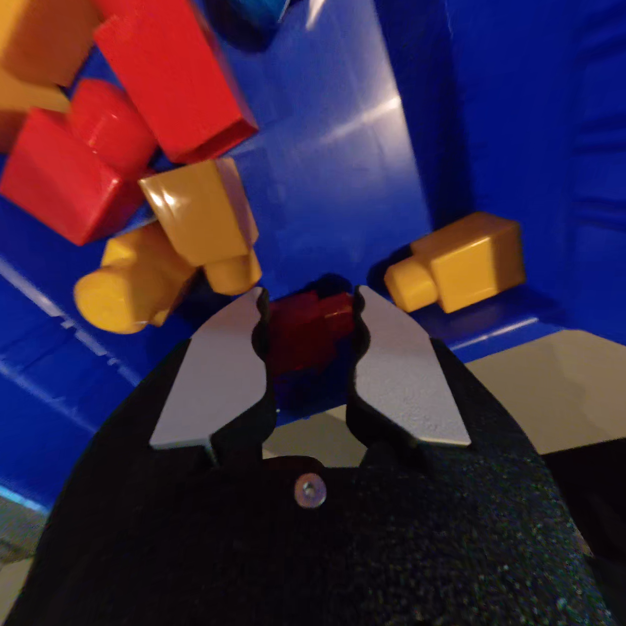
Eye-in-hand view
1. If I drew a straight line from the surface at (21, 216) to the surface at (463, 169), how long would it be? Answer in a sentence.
Between the surface at (21, 216) and the surface at (463, 169), the distance is 7.7 in.
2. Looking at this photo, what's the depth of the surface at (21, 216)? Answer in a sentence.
From the lens, the surface at (21, 216) is about 4.2 in away.
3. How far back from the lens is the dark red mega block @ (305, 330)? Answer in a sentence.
The dark red mega block @ (305, 330) is at a depth of 5.2 in.
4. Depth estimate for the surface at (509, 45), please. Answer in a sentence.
Along the camera's viewing axis, the surface at (509, 45) is 3.4 in out.
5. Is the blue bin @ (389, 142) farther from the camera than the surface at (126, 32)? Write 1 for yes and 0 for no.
1
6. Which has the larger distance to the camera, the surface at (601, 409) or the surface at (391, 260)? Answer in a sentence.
Between the surface at (601, 409) and the surface at (391, 260), the more distant from the lens is the surface at (601, 409).
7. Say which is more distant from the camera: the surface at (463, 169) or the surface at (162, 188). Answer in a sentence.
Of the two, the surface at (463, 169) and the surface at (162, 188), the farther is the surface at (463, 169).
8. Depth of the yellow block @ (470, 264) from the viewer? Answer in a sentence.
The image puts the yellow block @ (470, 264) at a depth of 4.7 in.
